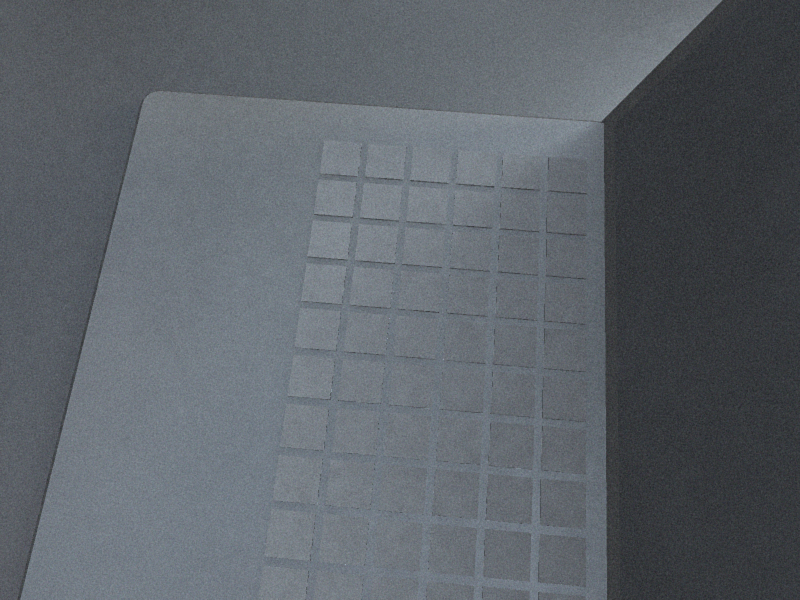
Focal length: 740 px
the spot at (102, 535) z distance from camera: 262 mm
the spot at (788, 139) observed depth: 208 mm
the spot at (307, 438)-to-spot at (397, 133) depth gap: 46 mm
the spot at (788, 139) to the spot at (248, 398) dist: 198 mm
lens-to-spot at (91, 386) distance: 280 mm
lens-to-spot at (248, 398) distance: 278 mm
